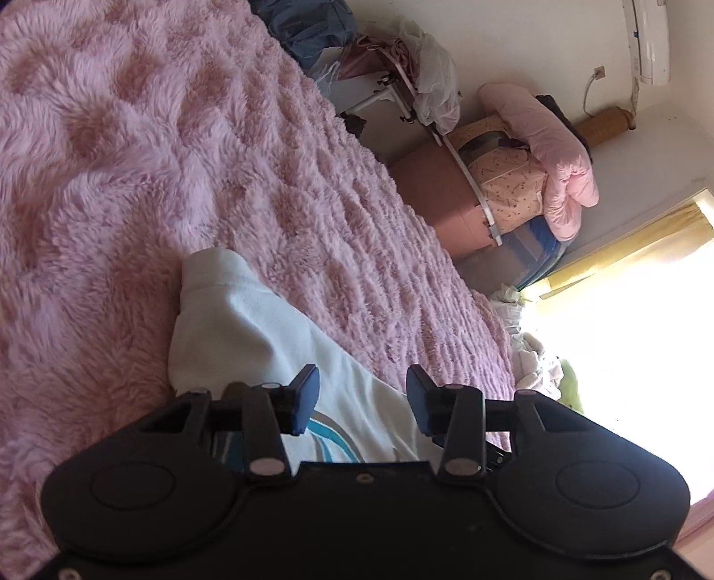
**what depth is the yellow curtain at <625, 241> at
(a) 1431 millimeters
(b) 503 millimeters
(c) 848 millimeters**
(a) 1431 millimeters

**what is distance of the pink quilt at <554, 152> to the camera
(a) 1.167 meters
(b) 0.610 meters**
(a) 1.167 meters

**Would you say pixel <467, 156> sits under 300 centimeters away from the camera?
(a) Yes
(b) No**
(a) Yes

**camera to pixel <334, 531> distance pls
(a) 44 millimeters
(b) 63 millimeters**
(a) 44 millimeters

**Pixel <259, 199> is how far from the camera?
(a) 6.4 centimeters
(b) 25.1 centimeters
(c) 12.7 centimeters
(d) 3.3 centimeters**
(b) 25.1 centimeters

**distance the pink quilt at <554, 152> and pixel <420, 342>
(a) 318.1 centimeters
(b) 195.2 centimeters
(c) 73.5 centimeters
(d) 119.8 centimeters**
(d) 119.8 centimeters

